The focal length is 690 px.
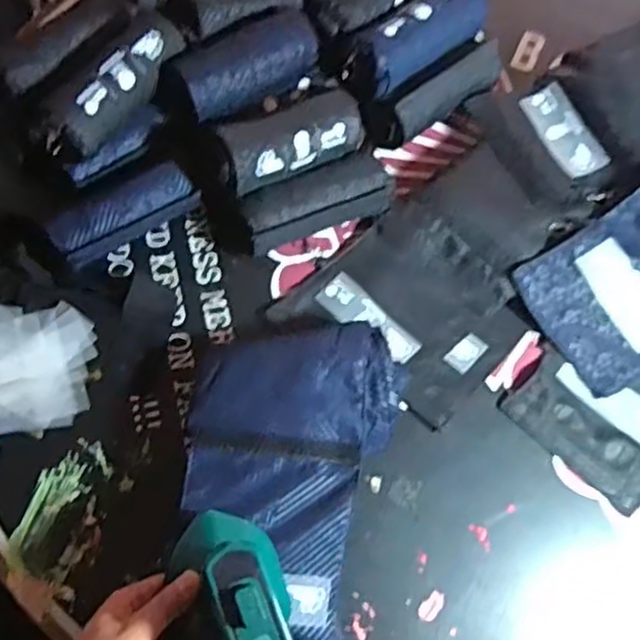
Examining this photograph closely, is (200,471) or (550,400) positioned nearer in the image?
(200,471)

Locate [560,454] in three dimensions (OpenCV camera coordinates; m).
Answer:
(0.208, 0.121, 0.630)

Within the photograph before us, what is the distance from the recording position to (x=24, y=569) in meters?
0.520

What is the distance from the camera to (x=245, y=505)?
51.8cm

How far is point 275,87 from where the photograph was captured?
674mm

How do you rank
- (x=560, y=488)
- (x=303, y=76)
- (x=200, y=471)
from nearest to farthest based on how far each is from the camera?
(x=200, y=471), (x=560, y=488), (x=303, y=76)

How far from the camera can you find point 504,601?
0.571m

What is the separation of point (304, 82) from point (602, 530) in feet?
1.629

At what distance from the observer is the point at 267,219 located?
641mm

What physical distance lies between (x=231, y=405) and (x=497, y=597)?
0.885ft

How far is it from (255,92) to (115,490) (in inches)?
15.16

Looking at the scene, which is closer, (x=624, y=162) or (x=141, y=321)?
(x=141, y=321)

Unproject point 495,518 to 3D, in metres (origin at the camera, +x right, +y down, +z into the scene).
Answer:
(0.145, 0.170, 0.595)

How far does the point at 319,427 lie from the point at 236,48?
1.175 feet

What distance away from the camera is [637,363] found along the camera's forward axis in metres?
0.665

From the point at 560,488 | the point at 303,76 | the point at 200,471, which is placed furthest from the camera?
the point at 303,76

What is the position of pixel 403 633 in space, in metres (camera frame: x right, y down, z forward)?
(0.065, 0.253, 0.548)

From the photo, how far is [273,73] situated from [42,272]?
0.283 m

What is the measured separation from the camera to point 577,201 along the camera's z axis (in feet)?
2.308

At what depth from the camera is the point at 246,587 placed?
0.419 metres

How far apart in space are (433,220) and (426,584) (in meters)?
0.335

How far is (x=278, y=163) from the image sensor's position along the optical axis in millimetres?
628

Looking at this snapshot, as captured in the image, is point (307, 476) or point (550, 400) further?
point (550, 400)
